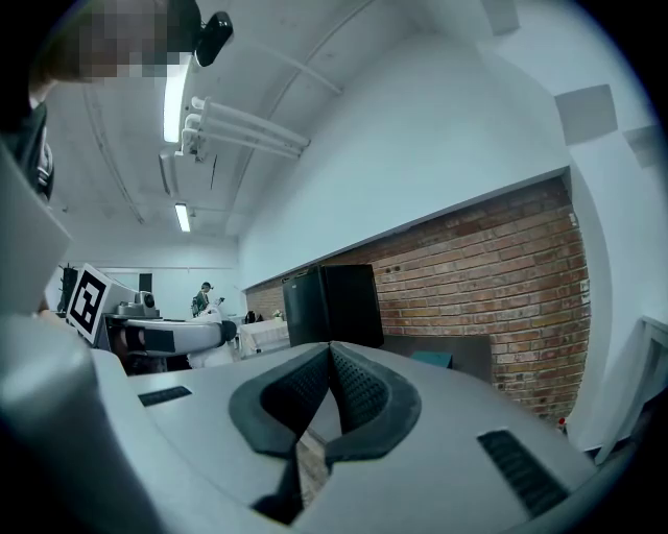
What's the depth to the spot at pixel (x=372, y=142)? 3.1 feet
Camera distance of the spot at pixel (x=402, y=225)? 2.8 feet
please estimate depth for the spot at pixel (x=305, y=264) 5.2 feet
Which one is more distant from the lens: the spot at pixel (x=300, y=207) or the spot at pixel (x=208, y=244)? the spot at pixel (x=208, y=244)
Report the point-to-point distance between the spot at pixel (x=300, y=207) and the spot at pixel (x=208, y=244). 12.3 feet
distance camera the spot at pixel (x=241, y=251) 12.7 feet
camera to the spot at pixel (x=425, y=248) distance pls 2.8 feet
Measure the straight-line distance from the spot at pixel (x=241, y=251) to the spot at pixel (x=372, y=142). 13.2 feet
